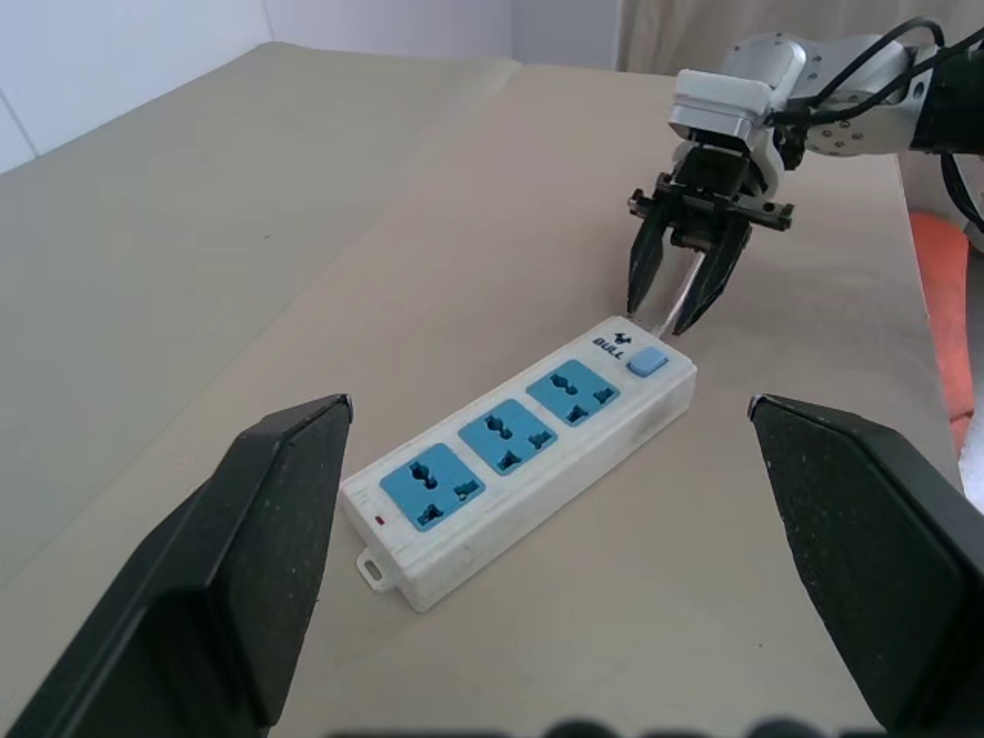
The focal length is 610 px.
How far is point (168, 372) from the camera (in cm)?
37.9
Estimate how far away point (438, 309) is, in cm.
40.8
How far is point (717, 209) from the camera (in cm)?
34.8
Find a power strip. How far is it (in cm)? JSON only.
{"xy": [463, 491], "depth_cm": 26.8}
